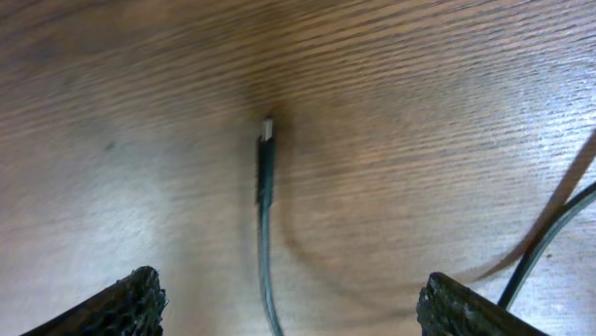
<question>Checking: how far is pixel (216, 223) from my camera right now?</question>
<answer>About 141 mm.</answer>
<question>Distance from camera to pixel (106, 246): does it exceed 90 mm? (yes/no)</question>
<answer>Yes.</answer>
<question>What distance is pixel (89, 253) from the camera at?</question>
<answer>About 162 mm.</answer>
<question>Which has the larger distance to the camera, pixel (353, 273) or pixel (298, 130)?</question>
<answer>Pixel (353, 273).</answer>
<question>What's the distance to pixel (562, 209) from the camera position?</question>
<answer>About 118 mm.</answer>
